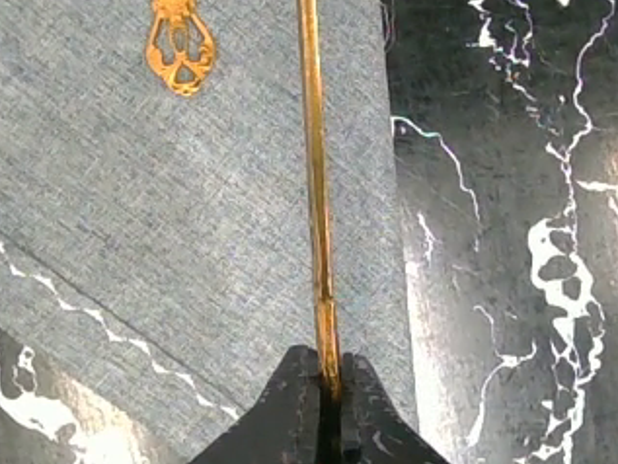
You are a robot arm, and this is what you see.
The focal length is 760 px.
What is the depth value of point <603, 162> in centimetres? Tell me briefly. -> 31.4 centimeters or so.
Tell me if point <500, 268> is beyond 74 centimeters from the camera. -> No.
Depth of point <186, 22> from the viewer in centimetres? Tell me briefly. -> 29.7 centimeters, roughly.
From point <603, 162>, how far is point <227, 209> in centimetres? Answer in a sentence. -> My estimate is 15.7 centimeters.
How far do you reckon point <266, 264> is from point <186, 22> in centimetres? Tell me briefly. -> About 9.7 centimeters apart.
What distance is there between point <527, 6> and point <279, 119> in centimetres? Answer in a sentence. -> I'd say 11.2 centimeters.
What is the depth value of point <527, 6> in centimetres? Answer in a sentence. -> The depth is 31.0 centimeters.
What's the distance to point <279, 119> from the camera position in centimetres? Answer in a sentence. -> The camera is 30.0 centimeters from point <279, 119>.
